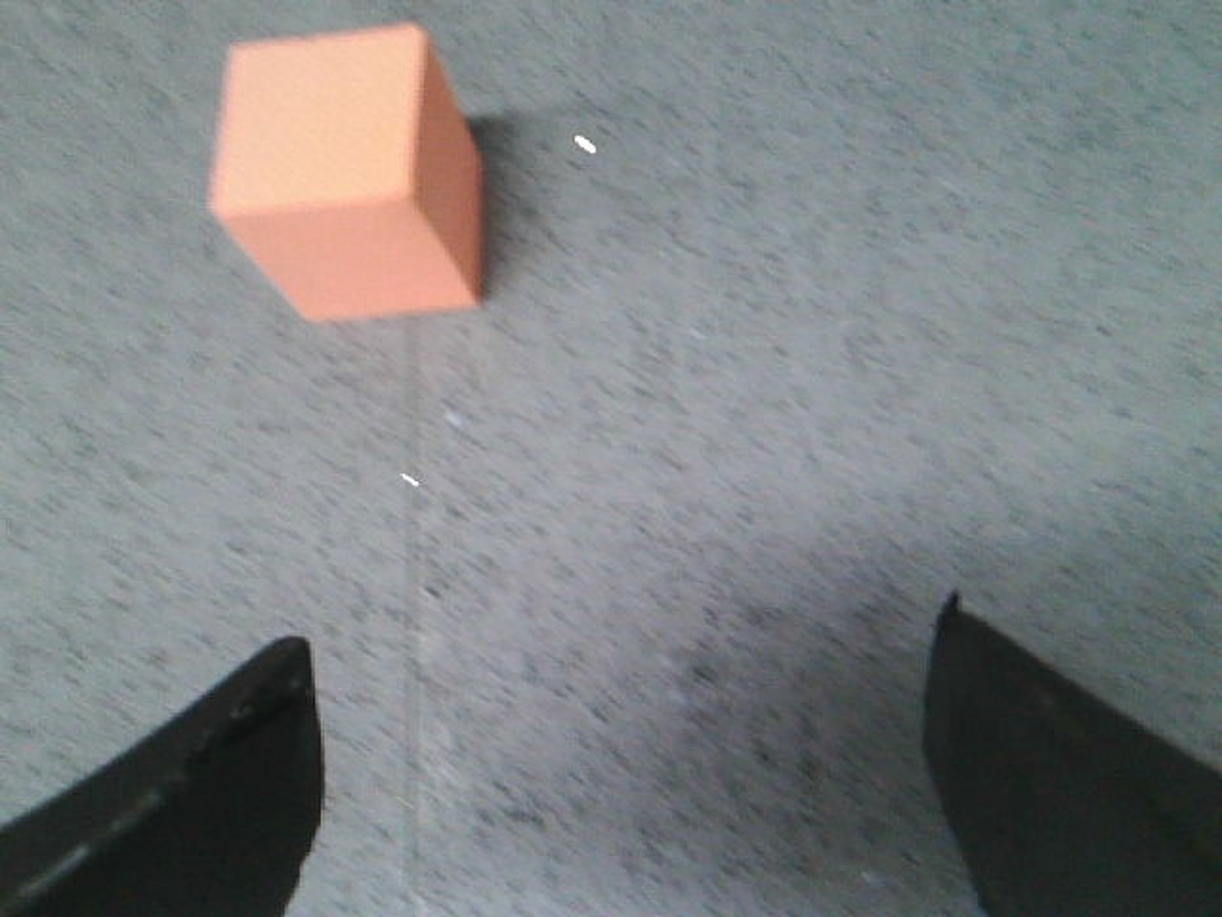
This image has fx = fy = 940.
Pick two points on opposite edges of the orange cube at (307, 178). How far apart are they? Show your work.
Actual size: about 8.8 cm
Endpoints: (210, 188), (480, 161)
Apparent size = sqrt((480 - 210)^2 + (188 - 161)^2) = 271 px
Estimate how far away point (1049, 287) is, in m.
0.29
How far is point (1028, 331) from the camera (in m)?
0.29
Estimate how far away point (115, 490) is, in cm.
31.0
